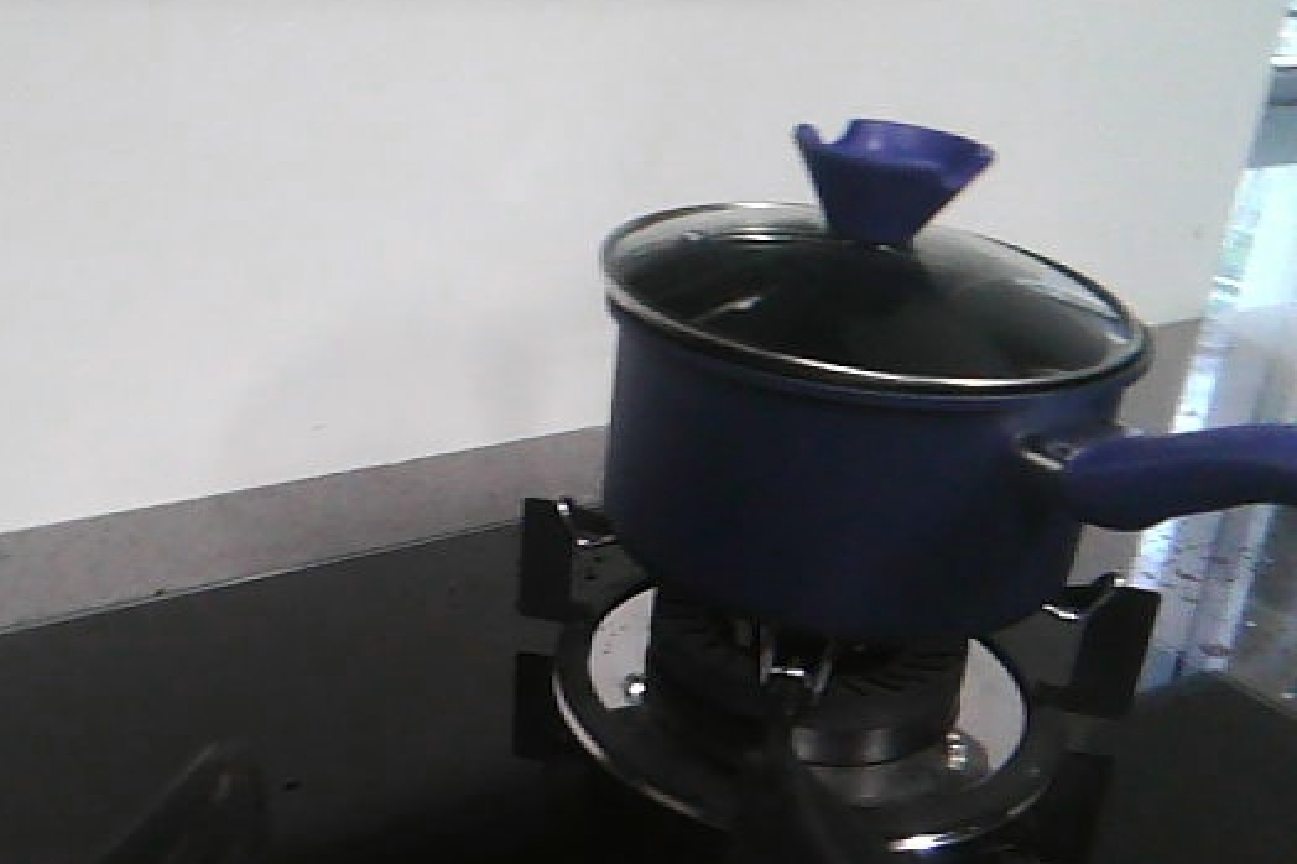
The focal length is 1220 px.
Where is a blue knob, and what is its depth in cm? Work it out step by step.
Pixel: (882, 179)
Opposite edges: (813, 181), (969, 181)
Size in the image = 969 - 813 = 156 px
Actual size: about 4.5 cm
Distance from the camera = focal length * actual size / size in the image = 1220 * 4.5 / 156 = 35.2 cm
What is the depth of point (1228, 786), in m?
0.396
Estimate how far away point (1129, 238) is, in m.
0.811
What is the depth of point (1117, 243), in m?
0.807
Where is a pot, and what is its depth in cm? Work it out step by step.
Pixel: (870, 444)
Opposite edges: (806, 127), (1014, 617)
Size in the image = sqrt((1014 - 806)^2 + (617 - 127)^2) = 532 px
Actual size: about 16.0 cm
Distance from the camera = focal length * actual size / size in the image = 1220 * 16.0 / 532 = 36.7 cm
